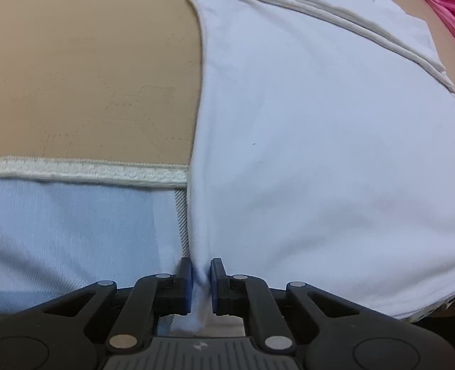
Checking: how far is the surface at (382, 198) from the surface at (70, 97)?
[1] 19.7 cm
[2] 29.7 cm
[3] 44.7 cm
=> [2]
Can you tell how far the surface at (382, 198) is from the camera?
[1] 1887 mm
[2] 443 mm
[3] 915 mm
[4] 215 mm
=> [4]
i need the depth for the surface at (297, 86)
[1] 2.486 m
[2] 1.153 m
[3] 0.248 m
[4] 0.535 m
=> [3]
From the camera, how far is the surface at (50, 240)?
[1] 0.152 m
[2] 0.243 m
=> [1]
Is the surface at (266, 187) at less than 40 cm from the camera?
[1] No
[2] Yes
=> [2]
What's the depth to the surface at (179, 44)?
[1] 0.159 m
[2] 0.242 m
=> [2]
